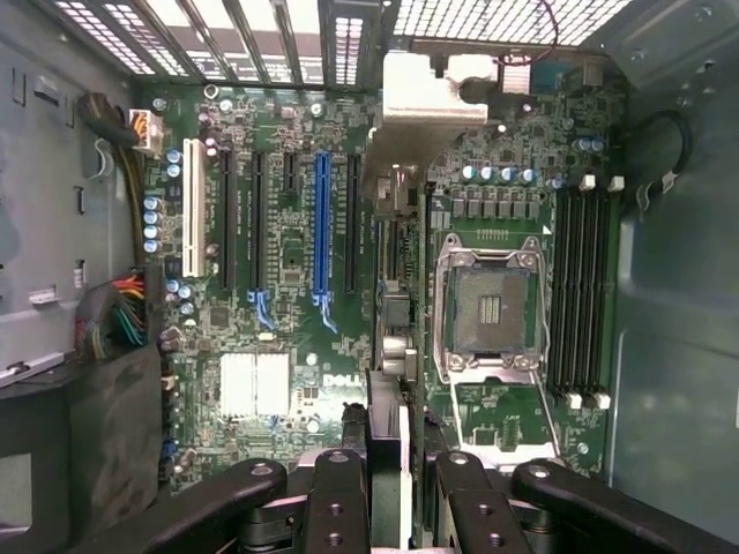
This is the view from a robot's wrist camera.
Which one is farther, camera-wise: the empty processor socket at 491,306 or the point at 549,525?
the empty processor socket at 491,306
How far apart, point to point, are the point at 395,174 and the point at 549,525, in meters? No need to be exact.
0.09 m
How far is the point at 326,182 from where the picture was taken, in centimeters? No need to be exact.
29 cm
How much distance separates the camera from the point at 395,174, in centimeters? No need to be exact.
13 cm
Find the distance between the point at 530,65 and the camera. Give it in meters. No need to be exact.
0.29 m
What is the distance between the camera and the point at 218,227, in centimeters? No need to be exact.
30 cm
